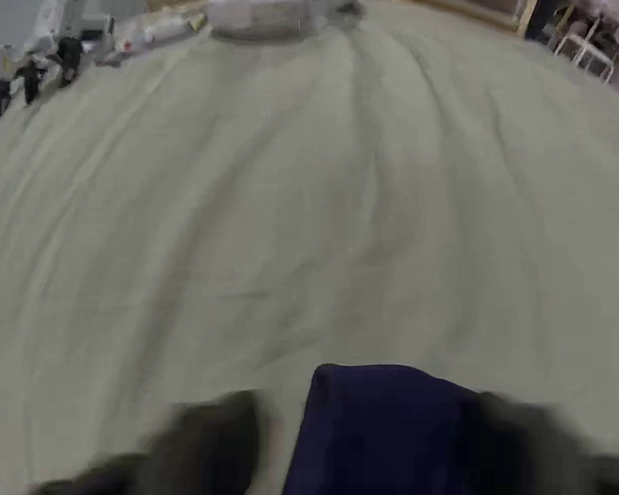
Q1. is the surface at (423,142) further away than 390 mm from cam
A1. no

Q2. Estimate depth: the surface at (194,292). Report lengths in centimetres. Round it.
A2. approx. 15 cm

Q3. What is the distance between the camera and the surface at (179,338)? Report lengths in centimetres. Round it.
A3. approx. 14 cm

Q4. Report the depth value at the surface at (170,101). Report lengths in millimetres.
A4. approx. 245 mm

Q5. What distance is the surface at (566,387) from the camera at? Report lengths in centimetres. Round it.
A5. approx. 11 cm

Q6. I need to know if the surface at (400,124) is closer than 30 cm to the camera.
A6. yes

